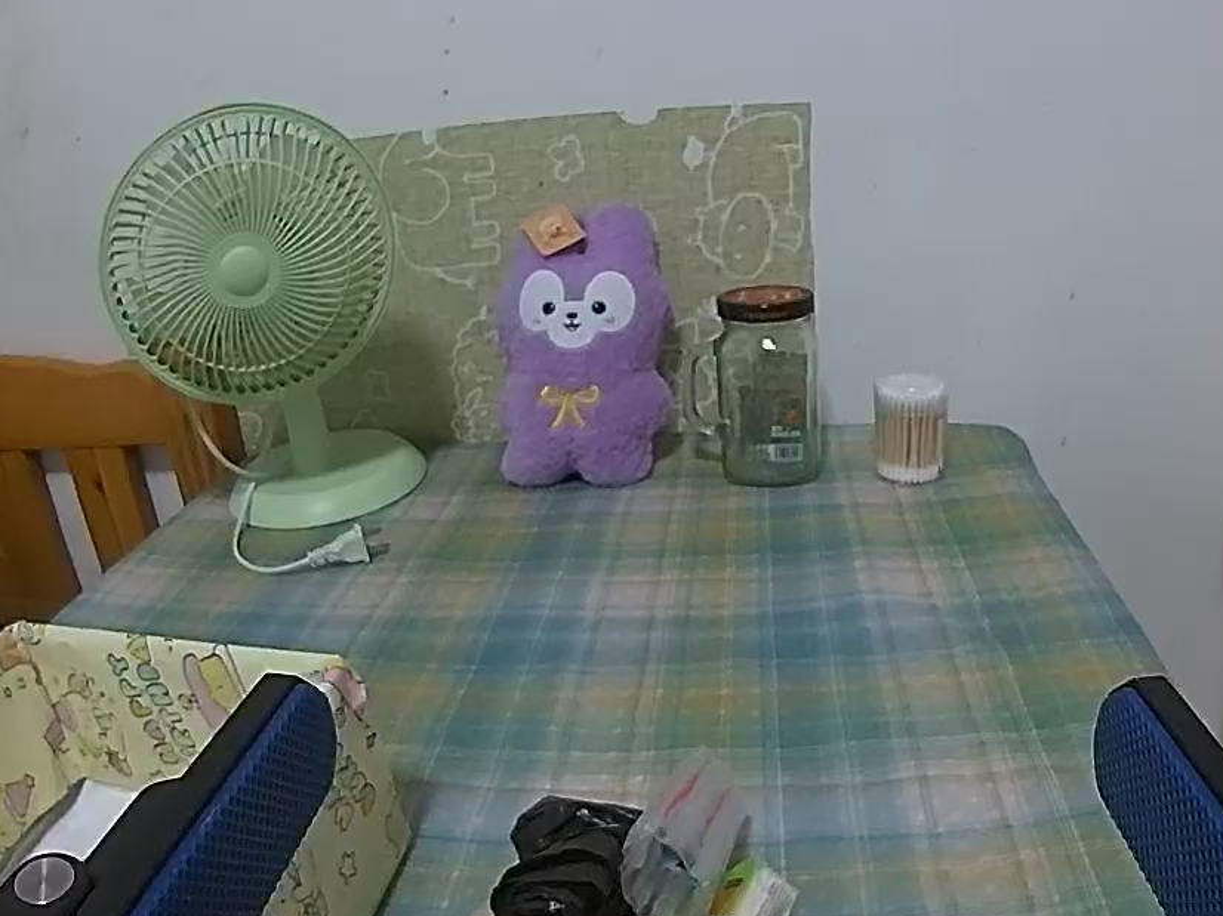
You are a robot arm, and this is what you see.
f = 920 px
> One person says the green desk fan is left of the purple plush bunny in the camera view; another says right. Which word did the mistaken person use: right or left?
right
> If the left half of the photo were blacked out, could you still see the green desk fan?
no
